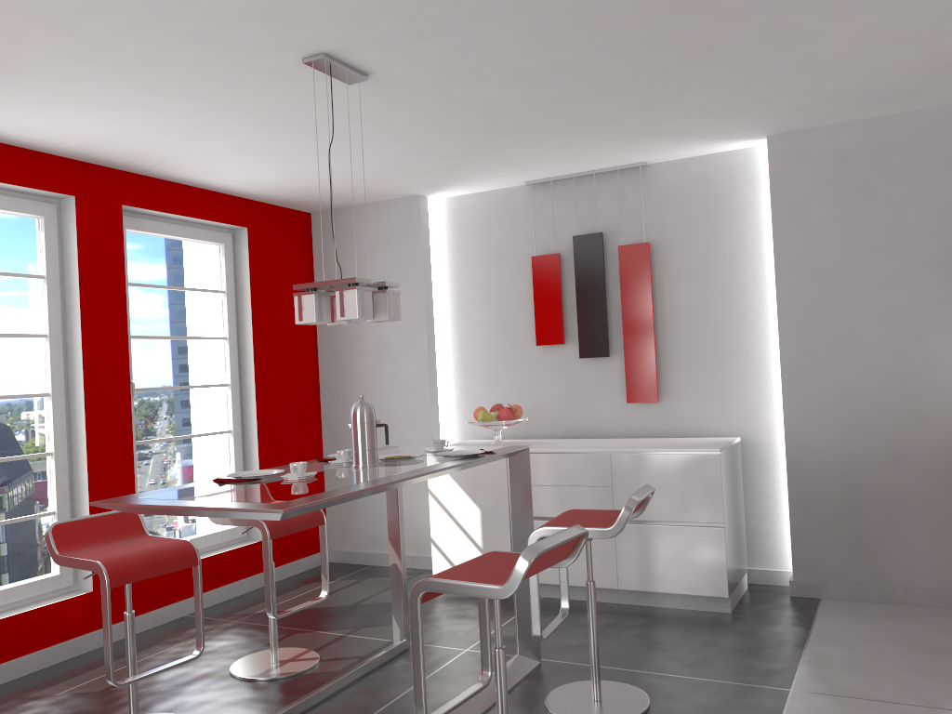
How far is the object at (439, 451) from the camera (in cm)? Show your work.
Edges: (425, 450), (455, 450)
Actual span ≈ 13.7 cm
Apparent span = 455 − 425 = 30 px
Focal length ≈ 820 px
Depth = focal length × actual span ÷ apparent span = 820 × 13.7 ÷ 30 = 374.5 cm
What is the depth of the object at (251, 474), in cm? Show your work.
Edges: (218, 478), (283, 474)
Actual span ≈ 24.4 cm
Apparent span = √((283 − 218)² + (478 − 474)²) = 65 px
Depth = focal length × actual span ÷ apparent span = 820 × 24.4 ÷ 65 = 307.8 cm
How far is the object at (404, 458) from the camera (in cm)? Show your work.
Edges: (380, 460), (423, 455)
Actual span ≈ 18.2 cm
Apparent span = √((423 − 380)² + (460 − 455)²) = 43 px
Depth = focal length × actual span ÷ apparent span = 820 × 18.2 ÷ 43 = 347.1 cm
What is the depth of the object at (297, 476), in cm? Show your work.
Edges: (282, 475), (319, 472)
Actual span ≈ 13.5 cm
Apparent span = √((319 − 282)² + (475 − 472)²) = 37 px
Depth = focal length × actual span ÷ apparent span = 820 × 13.5 ÷ 37 = 299.2 cm
